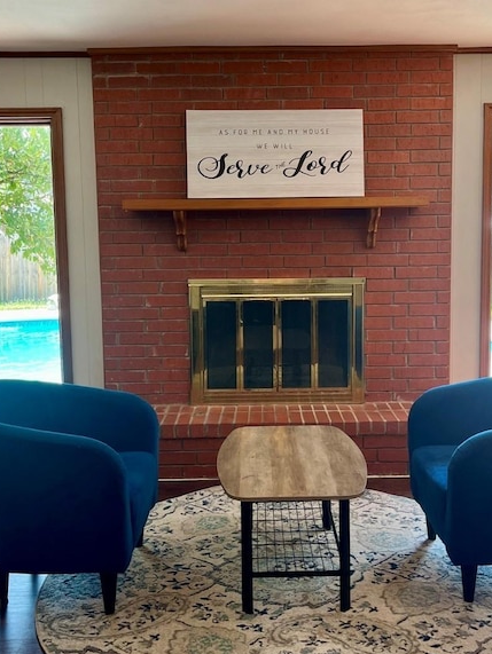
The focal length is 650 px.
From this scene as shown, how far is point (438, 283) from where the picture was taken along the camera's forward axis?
3.95 metres

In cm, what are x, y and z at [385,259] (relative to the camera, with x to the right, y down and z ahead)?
(85, -41, 393)

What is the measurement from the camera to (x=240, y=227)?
3.90 meters

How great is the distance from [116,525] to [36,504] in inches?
11.3

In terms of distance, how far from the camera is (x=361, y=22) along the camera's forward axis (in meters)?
3.22

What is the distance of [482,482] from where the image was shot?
7.56ft

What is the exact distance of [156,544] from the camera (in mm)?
2932

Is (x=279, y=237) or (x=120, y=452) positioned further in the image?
(x=279, y=237)

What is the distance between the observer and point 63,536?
2.34 metres

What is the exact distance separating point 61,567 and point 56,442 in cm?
47

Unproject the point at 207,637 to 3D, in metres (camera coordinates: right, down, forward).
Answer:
(-0.13, 1.05, 2.28)

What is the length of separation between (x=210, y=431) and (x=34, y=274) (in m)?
1.53

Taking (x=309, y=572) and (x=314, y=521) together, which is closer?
(x=309, y=572)

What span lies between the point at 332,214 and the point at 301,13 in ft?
3.92

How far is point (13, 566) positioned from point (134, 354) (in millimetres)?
1748

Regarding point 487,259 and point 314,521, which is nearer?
point 314,521

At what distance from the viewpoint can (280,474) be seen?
2.49 m

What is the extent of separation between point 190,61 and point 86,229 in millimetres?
1187

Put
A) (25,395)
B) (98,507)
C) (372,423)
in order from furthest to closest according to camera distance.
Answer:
1. (372,423)
2. (25,395)
3. (98,507)

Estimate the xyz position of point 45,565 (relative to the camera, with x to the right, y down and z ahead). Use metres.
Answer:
(-0.71, 0.85, 2.39)

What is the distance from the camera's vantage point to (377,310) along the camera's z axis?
397 centimetres

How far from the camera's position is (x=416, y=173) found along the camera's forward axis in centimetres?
384

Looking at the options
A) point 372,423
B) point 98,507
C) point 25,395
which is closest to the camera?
point 98,507
